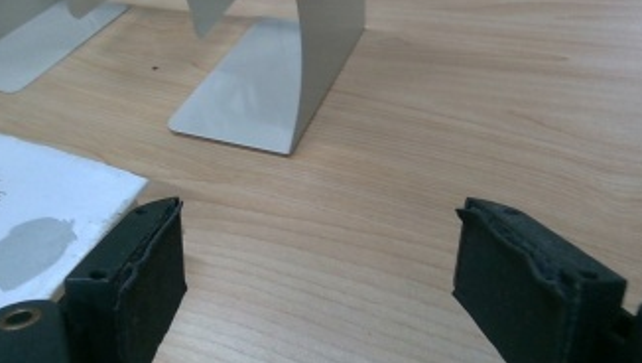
1. distance from camera to point (195, 87) in centimeters? Number only.
27.8
2. How far from the camera would you say point (416, 208) is in centimeters? Number only.
19.9
3. i need the depth for point (264, 348)
Use centimeters. Number only.
16.1
4. distance camera point (420, 225)
Use centimeters. Number only.
19.3
5. Which sits closer to the camera, point (123, 40) or point (190, 316), in this frame?
point (190, 316)
6. Straight-line distance, point (420, 225) to point (190, 316) in centimeters? Number only.
10.6
7. please estimate depth for point (111, 245)
Use centimeters. Number only.
7.3
